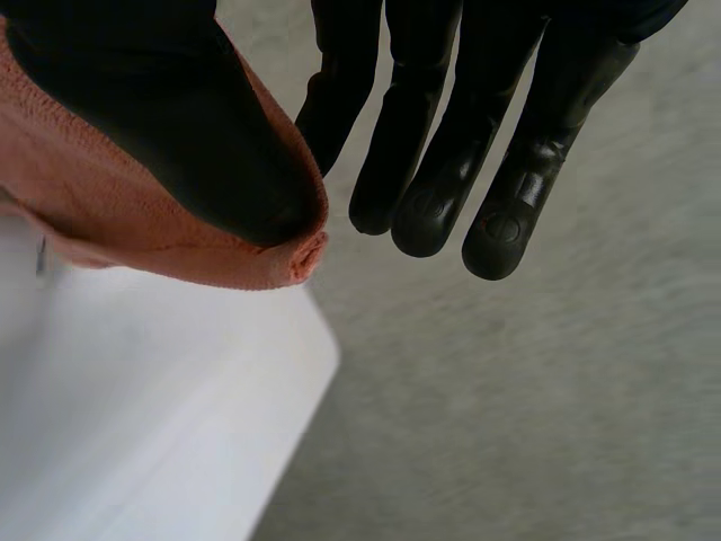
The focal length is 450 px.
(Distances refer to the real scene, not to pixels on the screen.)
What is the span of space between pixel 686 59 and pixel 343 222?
528 mm

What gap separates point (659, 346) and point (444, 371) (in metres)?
0.343

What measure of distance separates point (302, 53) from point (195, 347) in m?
0.470

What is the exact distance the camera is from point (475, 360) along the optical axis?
77.4 centimetres

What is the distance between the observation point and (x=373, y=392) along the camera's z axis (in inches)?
33.11

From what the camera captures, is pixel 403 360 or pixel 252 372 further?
pixel 403 360

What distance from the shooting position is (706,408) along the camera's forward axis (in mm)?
708

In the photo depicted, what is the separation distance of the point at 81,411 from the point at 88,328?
0.243ft

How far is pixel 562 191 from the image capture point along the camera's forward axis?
660 mm

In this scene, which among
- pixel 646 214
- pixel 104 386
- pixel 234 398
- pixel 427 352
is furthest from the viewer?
pixel 427 352

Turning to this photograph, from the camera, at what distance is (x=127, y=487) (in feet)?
1.180

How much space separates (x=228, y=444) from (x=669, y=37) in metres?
0.743

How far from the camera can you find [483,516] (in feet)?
2.853

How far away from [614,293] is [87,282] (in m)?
0.710

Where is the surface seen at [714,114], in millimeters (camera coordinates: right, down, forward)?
(480, -204, 589)

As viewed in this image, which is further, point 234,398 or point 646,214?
point 646,214

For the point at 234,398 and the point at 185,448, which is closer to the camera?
the point at 185,448

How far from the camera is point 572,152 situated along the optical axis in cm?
64.1

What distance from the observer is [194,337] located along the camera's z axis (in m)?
0.499

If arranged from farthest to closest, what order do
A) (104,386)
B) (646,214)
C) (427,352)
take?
(427,352), (646,214), (104,386)

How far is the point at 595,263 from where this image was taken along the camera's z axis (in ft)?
2.235

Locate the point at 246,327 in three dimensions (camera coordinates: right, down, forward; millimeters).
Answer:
(-147, 81, 593)

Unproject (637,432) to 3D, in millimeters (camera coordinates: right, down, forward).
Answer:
(477, 281, 747)
